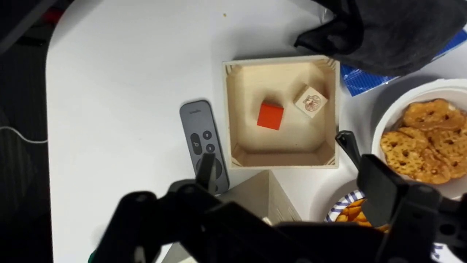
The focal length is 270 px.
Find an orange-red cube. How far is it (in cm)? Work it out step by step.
Location: (271, 111)
Edge pixels: (267, 127), (273, 105)
Apparent size = √((273 - 267)² + (127 - 105)²) = 23 px
True size ≈ 3.0 cm
Depth = focal length × true size / apparent size = 270 × 3.0 / 23 = 35.2 cm
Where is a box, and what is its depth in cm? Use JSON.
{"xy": [270, 79], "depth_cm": 36.4}
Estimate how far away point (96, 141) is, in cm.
41.7
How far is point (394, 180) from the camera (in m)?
0.126
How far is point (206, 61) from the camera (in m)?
0.372
